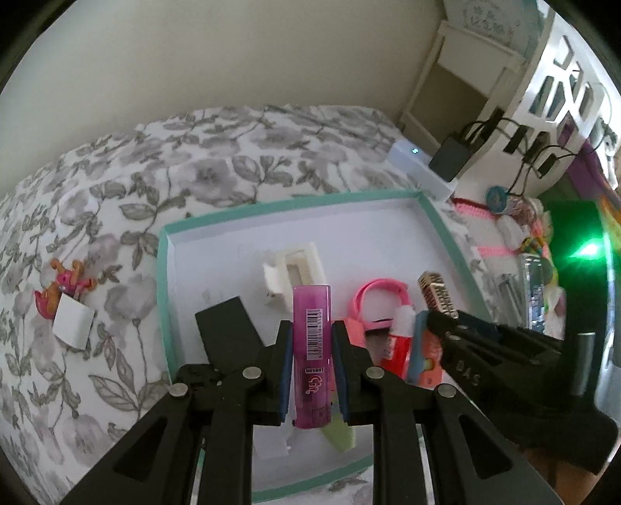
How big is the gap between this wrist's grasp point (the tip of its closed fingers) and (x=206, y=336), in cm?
7.2

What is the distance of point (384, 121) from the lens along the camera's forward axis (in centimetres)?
39.1

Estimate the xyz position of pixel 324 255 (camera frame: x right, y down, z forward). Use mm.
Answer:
(14, -11, 220)

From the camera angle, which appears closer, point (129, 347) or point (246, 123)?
point (129, 347)

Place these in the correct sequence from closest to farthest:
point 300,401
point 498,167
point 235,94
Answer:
1. point 300,401
2. point 498,167
3. point 235,94

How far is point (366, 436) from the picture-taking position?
0.152m

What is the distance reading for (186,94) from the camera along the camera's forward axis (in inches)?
11.98

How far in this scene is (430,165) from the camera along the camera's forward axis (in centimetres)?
28.3

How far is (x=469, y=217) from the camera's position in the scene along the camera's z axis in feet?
1.042

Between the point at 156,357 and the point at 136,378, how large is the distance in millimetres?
29

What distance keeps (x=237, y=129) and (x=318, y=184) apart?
6.32 inches

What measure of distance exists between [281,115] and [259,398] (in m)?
0.394

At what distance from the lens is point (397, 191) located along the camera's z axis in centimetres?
24.7

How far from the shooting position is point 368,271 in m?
0.222

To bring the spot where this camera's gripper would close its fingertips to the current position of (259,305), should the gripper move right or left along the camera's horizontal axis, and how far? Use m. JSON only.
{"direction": "left", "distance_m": 0.041}

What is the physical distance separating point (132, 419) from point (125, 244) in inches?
6.64

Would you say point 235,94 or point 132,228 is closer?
point 132,228

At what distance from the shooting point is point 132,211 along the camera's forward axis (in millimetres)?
209

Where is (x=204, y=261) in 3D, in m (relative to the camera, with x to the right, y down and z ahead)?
(-0.093, -0.005, 0.197)

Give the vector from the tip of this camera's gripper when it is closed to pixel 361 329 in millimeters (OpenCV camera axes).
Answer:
(37, 9, 31)

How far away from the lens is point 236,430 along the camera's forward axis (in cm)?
5.1

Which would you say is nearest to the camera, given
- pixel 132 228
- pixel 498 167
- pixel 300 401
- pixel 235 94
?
pixel 300 401

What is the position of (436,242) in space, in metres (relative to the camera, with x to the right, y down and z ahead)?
(0.148, -0.028, 0.252)

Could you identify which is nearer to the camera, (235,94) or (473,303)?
(473,303)

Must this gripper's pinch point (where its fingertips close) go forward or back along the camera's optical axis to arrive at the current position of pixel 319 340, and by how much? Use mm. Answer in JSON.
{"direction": "back", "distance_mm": 23}

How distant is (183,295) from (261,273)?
71 millimetres

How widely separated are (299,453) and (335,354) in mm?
113
